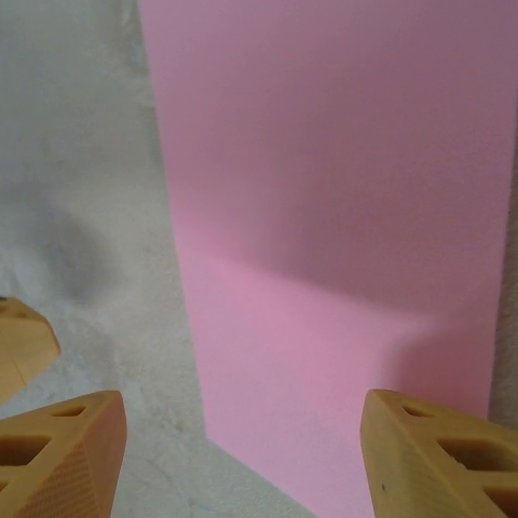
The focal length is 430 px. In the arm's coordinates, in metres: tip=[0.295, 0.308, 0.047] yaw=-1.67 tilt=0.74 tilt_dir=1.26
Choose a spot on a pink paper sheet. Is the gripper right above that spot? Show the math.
Pink paper sheet: at (338, 132)
Spot straight below the gripper: (327, 349)
Gap right in the picture ≈ 0.000 m
Gap up in the picture ≈ 0.057 m
Picture right, in the arm's axes = (cos(yaw), sin(yaw)) = (cos(-1.67), sin(-1.67)) = (-0.099, -0.995)
Picture up, in the arm's axes = (-sin(yaw), cos(yaw)) = (0.995, -0.099)
Move = gap right × picture right + gap up × picture up = 0.000 × (-0.099, -0.995) + 0.057 × (0.995, -0.099) = (0.057, -0.006) m
Goal = tip + move = (0.295, 0.308) + (0.057, -0.006) = (0.352, 0.302) m
Length of the move = √(0.057² + (-0.006)²) = 0.057 m
Lined up (within 0.02 m)? 0.057 ≥ 0.02, so no
